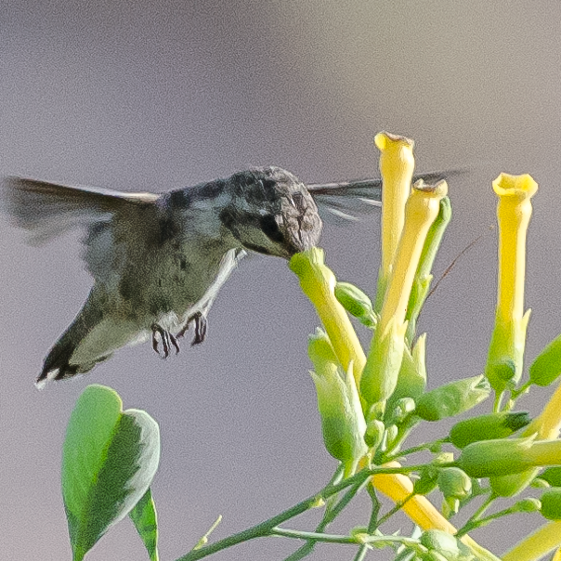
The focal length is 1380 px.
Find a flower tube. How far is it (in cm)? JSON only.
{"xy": [511, 280], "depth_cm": 26.2}
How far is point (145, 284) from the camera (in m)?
0.393
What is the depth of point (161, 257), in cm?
39.0
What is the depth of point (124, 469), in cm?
24.2
